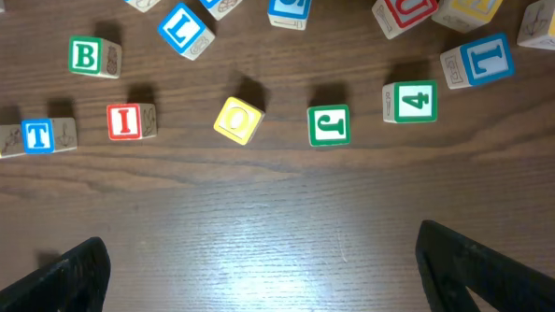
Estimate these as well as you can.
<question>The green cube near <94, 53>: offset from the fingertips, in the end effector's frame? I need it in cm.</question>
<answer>13.2 centimeters left; 3.6 centimeters up; 18.6 centimeters forward</answer>
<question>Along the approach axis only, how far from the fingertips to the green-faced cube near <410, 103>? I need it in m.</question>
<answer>0.144 meters</answer>
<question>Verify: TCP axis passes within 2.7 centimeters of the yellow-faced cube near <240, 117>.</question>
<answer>yes</answer>
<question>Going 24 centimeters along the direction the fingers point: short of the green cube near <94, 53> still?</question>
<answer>no</answer>
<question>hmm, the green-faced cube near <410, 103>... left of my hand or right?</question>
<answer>right</answer>
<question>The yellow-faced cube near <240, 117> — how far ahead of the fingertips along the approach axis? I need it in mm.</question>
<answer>155 millimeters</answer>
